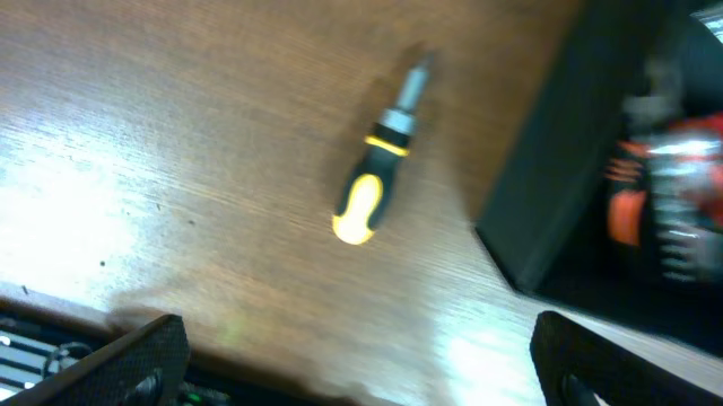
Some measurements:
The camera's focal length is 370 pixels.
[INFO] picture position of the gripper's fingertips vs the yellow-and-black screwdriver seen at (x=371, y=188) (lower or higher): lower
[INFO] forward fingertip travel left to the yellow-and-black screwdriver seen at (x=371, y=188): 12 centimetres
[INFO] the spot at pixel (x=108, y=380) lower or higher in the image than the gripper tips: lower
